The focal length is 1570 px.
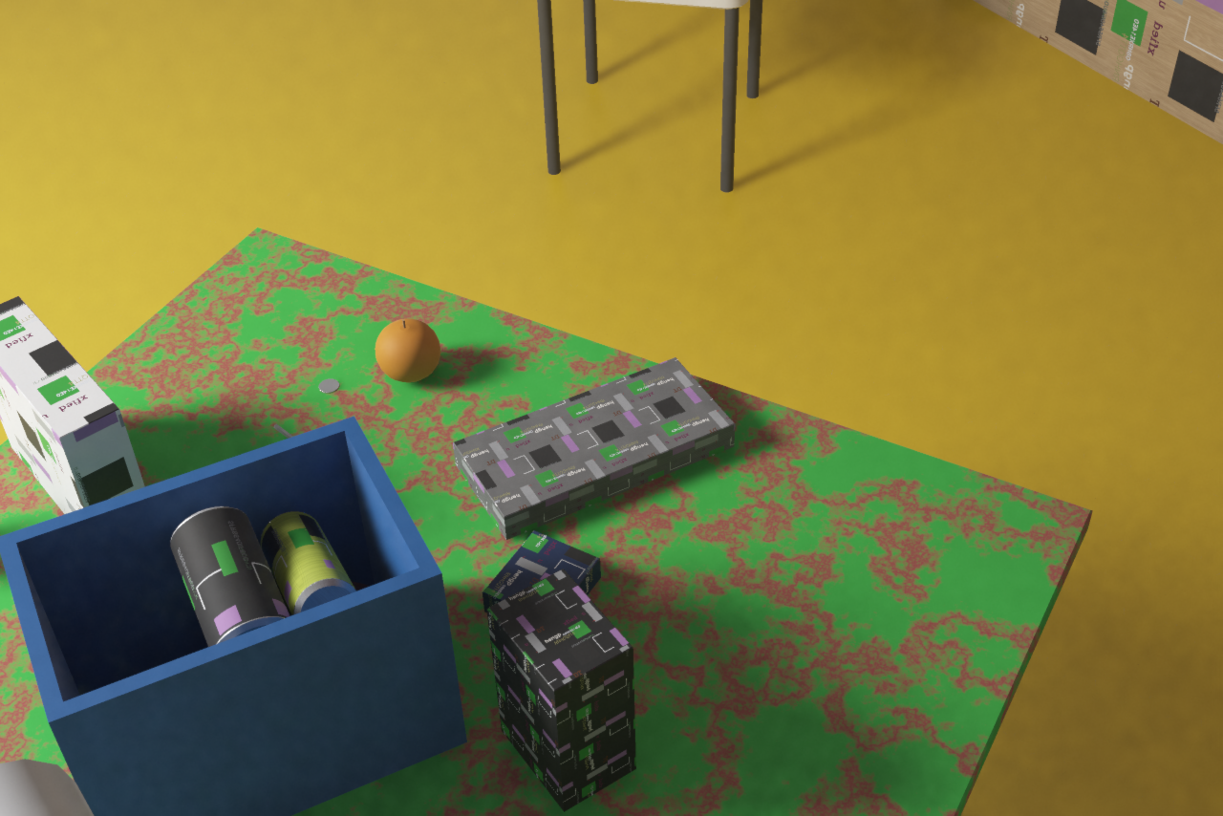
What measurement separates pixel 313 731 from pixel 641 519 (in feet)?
1.383

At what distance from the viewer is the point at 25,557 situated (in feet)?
4.100

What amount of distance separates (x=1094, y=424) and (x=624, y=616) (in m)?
1.597

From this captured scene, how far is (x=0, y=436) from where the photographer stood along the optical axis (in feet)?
9.327

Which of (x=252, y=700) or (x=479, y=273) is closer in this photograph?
(x=252, y=700)

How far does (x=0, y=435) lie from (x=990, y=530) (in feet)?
6.518

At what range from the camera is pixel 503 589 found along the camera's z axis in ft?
4.723

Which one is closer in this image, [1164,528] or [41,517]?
[41,517]

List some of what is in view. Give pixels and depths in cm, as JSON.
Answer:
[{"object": "coin", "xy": [329, 386], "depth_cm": 169.2}]

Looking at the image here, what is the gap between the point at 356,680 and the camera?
48.59 inches

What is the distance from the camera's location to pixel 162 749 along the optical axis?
3.873 ft

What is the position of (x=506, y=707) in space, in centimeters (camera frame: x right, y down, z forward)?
(-8.8, 25.1, 131.4)

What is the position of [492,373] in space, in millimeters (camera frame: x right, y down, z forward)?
(-129, -38, 1704)

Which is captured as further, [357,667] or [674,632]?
[674,632]

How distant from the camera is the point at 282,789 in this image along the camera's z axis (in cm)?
127.5

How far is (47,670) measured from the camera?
1.143 metres

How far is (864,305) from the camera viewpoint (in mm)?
3055

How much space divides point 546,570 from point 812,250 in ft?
6.088
